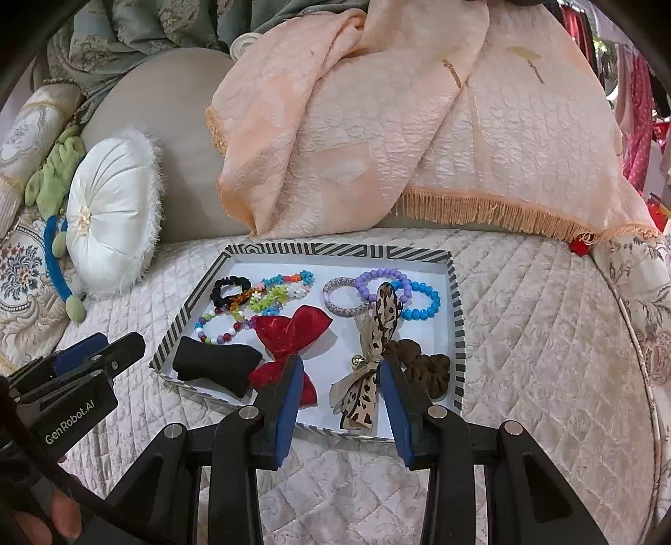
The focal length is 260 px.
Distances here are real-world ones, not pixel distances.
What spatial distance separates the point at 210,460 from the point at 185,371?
22.3cm

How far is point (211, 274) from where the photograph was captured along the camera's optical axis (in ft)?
1.143

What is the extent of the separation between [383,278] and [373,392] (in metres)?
0.164

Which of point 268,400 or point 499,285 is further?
point 499,285

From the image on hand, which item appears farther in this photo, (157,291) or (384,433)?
(157,291)

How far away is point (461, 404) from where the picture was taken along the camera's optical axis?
17.6 cm

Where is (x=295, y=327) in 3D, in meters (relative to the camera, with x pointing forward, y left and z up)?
(0.268, 0.045, -0.031)

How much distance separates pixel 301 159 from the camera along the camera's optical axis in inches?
14.47

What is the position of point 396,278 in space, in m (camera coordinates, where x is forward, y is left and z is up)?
(0.328, -0.076, 0.025)

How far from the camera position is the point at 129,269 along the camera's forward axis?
39.6 cm

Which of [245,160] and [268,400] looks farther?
[245,160]

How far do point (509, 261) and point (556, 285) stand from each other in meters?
0.086

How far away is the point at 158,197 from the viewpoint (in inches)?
15.30

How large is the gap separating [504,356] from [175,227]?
27.13 inches

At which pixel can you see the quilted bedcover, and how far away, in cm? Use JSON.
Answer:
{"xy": [524, 336], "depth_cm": 24.1}

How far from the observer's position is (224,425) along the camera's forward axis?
70 millimetres

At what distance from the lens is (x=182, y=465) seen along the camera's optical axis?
5.4cm

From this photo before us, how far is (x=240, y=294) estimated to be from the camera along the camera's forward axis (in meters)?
0.327
